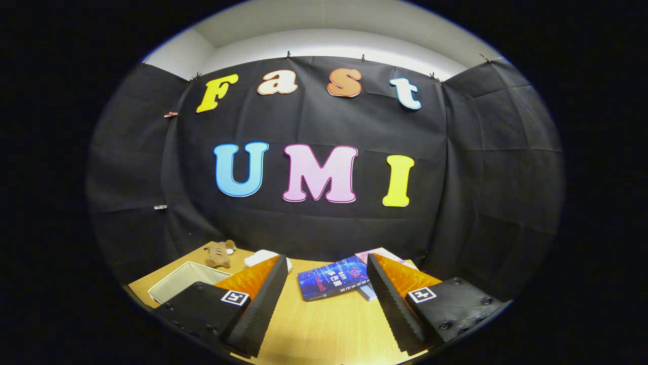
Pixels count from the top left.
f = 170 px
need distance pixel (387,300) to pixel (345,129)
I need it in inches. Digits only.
32.9

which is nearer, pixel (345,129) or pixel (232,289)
pixel (232,289)

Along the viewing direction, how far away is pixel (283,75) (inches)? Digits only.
30.3

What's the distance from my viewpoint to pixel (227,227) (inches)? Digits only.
32.8

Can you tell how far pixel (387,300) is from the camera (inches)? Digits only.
3.0

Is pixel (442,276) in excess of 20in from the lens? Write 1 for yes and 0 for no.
1

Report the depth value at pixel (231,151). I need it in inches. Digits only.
31.1

